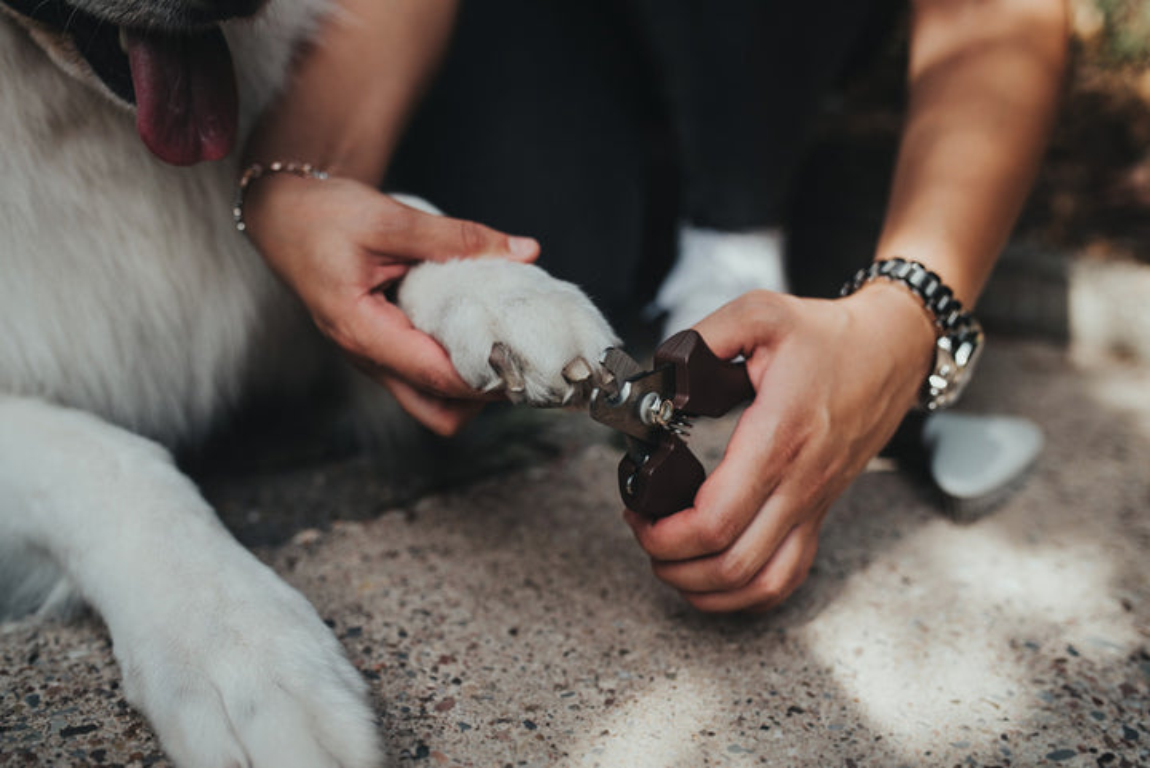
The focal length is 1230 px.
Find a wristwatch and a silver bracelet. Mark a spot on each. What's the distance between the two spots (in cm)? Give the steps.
Wristwatch: pixel (946, 326), depth ≈ 53.1 cm
Silver bracelet: pixel (269, 171), depth ≈ 54.4 cm
Offset in the image plane ≈ 30.3 cm
Depth offset = 54.4 - 53.1 = 1.3 cm
Distance = √(offset in the image plane² + depth offset²) = √(30.3² + 1.3²) = 30.3 cm
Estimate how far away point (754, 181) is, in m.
0.790
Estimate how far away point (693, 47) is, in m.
0.758
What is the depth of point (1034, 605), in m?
0.532
